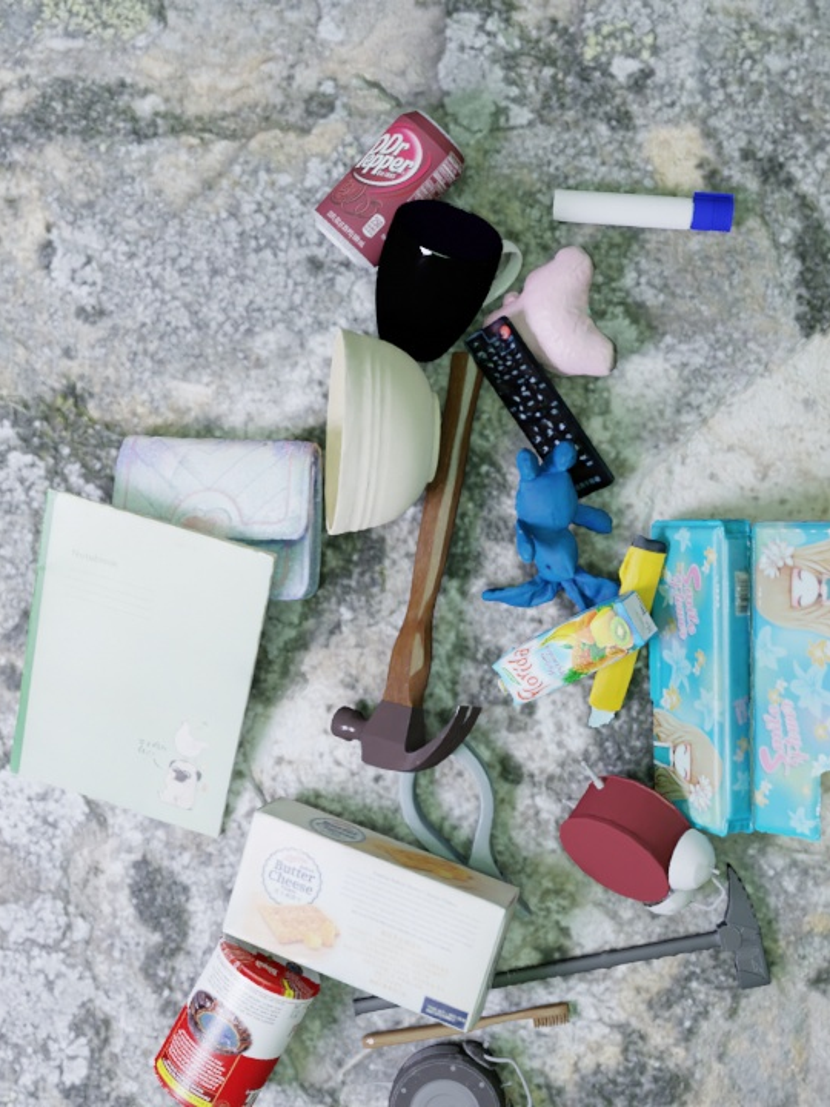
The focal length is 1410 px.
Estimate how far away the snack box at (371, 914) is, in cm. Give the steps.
Edges: (241, 862), (496, 961)
Physical size ≈ 20.8 cm
Size in pixels = √((496 - 241)² + (961 - 862)²) = 274 px
Depth = focal length · physical size / size in pixels = 1410 · 20.8 / 274 = 107.0 cm
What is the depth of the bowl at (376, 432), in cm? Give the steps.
Edges: (353, 331), (341, 534)
Physical size ≈ 15.0 cm
Size in pixels = √((353 - 341)² + (534 - 331)²) = 203 px
Depth = focal length · physical size / size in pixels = 1410 · 15.0 / 203 = 104.2 cm
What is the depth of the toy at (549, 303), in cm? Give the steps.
Edges: (571, 246), (570, 376)
Physical size ≈ 9.8 cm
Size in pixels = √((571 - 570)² + (376 - 246)²) = 130 px
Depth = focal length · physical size / size in pixels = 1410 · 9.8 / 130 = 106.3 cm
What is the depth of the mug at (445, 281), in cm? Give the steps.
Edges: (430, 200), (430, 362)
Physical size ≈ 12.1 cm
Size in pixels = 362 - 200 = 162 px
Depth = focal length · physical size / size in pixels = 1410 · 12.1 / 162 = 105.3 cm
